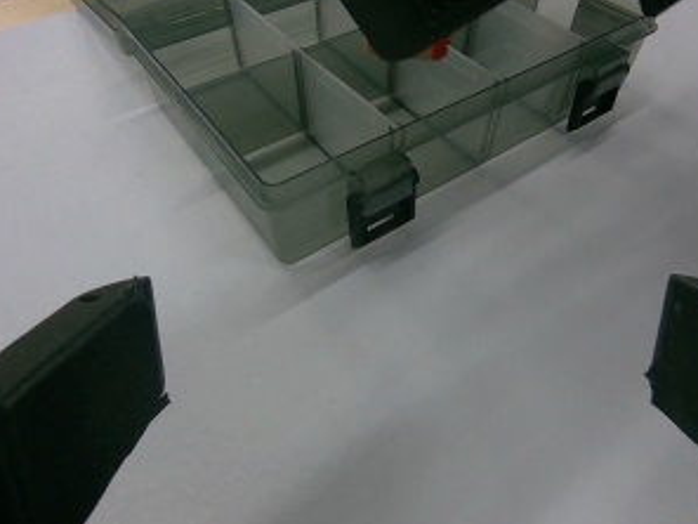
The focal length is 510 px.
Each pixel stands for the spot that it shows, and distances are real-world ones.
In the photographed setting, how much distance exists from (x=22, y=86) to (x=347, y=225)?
7.84 inches

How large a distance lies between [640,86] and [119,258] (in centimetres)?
26.0

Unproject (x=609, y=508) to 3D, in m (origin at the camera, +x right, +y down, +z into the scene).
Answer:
(0.070, 0.067, 0.136)

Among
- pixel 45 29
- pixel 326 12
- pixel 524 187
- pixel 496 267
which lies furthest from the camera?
pixel 45 29

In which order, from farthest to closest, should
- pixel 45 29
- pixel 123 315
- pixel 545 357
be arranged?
pixel 45 29 → pixel 545 357 → pixel 123 315

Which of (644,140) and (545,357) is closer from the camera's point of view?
(545,357)

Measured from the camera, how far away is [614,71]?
20.9 cm

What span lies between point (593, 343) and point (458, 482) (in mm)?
66

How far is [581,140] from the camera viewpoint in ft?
0.755

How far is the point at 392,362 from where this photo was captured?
16.4 centimetres

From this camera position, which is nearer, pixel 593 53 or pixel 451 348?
pixel 451 348

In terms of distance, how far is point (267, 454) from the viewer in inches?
5.78

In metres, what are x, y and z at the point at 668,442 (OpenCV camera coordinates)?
(0.093, 0.053, 0.146)

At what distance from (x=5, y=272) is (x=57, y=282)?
0.069ft

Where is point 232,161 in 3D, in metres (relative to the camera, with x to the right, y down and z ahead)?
(-0.037, -0.032, 0.165)

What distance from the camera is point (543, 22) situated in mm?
211

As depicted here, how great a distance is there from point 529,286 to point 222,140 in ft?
0.382

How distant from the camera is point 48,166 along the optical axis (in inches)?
8.87

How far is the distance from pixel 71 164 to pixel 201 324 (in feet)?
0.358

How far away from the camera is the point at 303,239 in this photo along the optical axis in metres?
0.178

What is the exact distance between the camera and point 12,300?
18.1cm

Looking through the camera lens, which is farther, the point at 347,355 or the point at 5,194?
the point at 5,194

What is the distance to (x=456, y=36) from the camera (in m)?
0.245
